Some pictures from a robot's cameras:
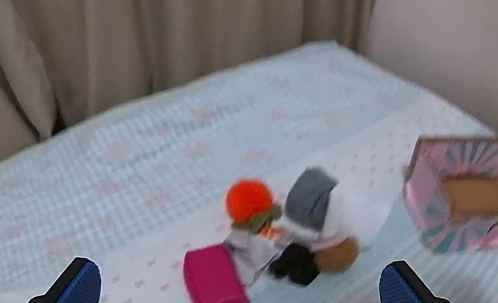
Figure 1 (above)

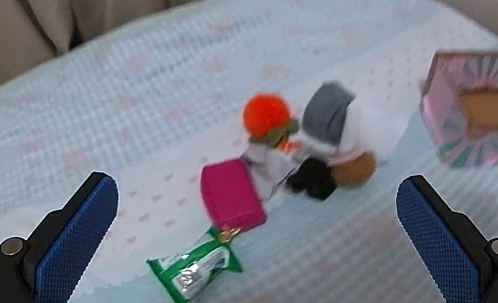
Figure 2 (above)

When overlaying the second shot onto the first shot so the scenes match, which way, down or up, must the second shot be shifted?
Down
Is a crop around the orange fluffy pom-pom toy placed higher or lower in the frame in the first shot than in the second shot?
Lower
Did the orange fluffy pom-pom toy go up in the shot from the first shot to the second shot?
Yes
